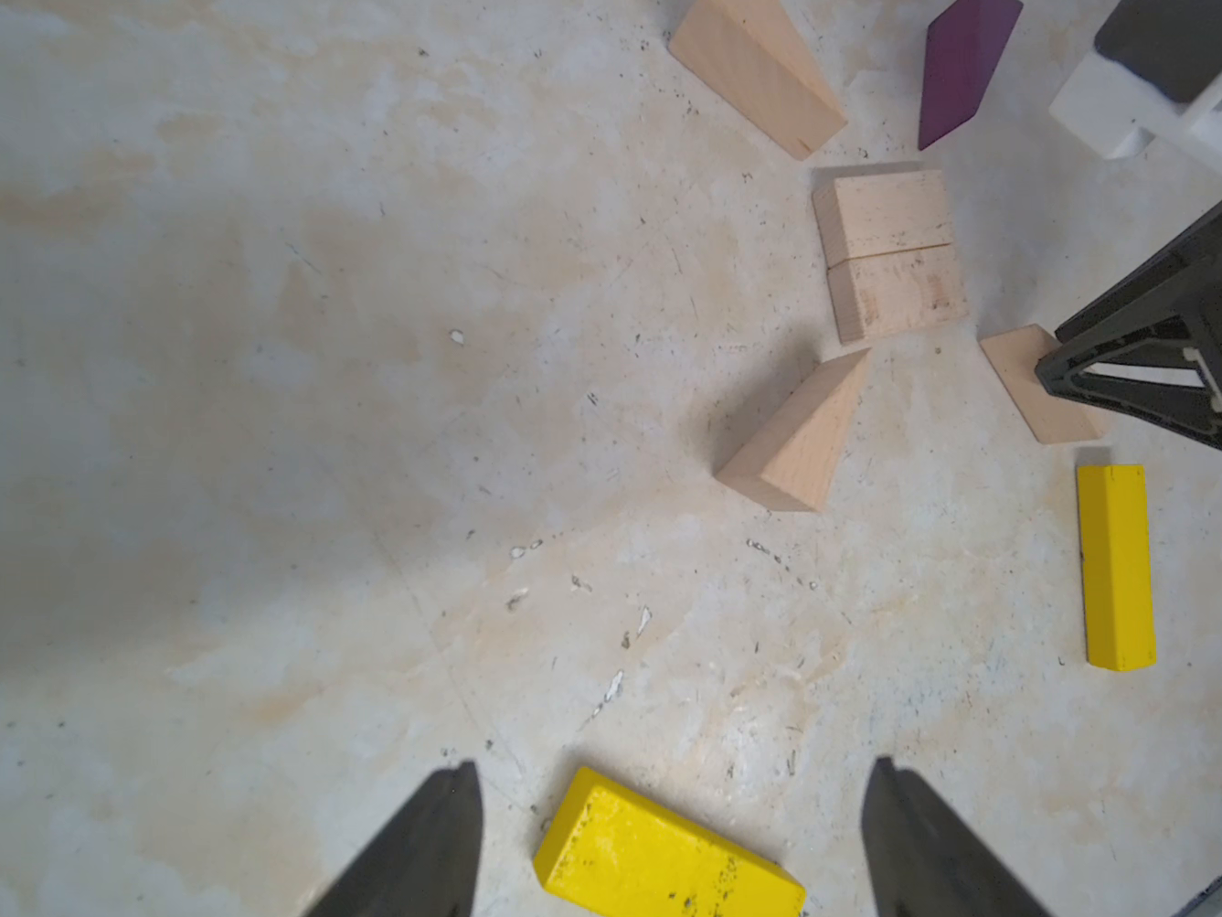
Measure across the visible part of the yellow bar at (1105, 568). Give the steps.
True size ≈ 3.0 cm
Edge pixels: (1082, 570), (1148, 565)
Apparent size = √((1148 - 1082)² + (570 - 565)²) = 66 px
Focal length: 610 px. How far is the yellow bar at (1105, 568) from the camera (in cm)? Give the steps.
Depth = focal length × true size / apparent size = 610 × 3.0 / 66 = 27.7 cm
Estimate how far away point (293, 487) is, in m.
0.16
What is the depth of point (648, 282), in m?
0.21
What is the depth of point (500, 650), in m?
0.18
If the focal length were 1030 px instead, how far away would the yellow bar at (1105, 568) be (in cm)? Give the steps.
Depth = focal length × true size / apparent size = 1030 × 3.0 / 66 = 46.8 cm
